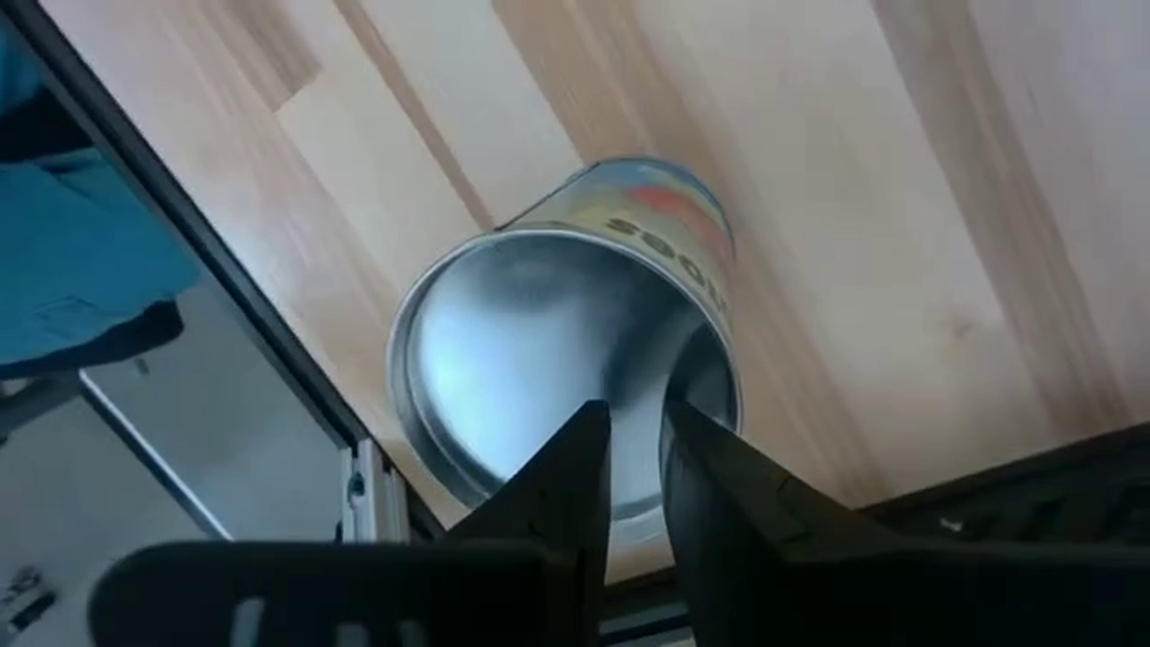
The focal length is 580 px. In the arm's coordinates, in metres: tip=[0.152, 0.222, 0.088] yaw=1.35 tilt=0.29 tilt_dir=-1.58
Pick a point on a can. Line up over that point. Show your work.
Can: at (516, 340)
Spot straight below the gripper: (696, 266)
Offset right in the picture ≈ -0.026 m
Offset up in the picture ≈ 0.013 m, ignoring height (the point only appears below the landing spot because of the viewpoint)
Picture right, in the arm's axes = (cos(yaw), sin(yaw)) = (cos(1.35), sin(1.35)) = (0.219, 0.976)
Picture up, in the arm's axes = (-sin(yaw), cos(yaw)) = (-0.976, 0.219)
Move = offset right × picture right + offset up × picture up = -0.026 × (0.219, 0.976) + 0.013 × (-0.976, 0.219) = (-0.018, -0.023) m
Goal = tip + move = (0.152, 0.222) + (-0.018, -0.023) = (0.134, 0.199) m
Length of the move = √((-0.018)² + (-0.023)²) = 0.029 m
Already lined up (within 0.02 m)? 0.029 ≥ 0.02, so no
